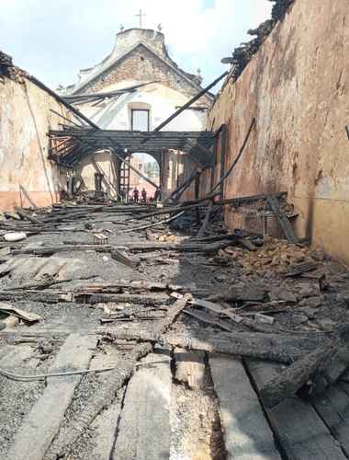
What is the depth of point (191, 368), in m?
2.234
